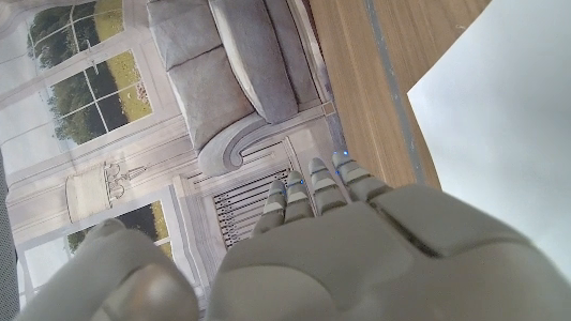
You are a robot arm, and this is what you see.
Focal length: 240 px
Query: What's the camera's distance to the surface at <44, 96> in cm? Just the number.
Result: 53.7
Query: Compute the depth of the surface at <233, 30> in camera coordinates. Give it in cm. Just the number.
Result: 54.5
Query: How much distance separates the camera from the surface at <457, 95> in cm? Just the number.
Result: 19.4
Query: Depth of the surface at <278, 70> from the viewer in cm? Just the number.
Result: 55.8
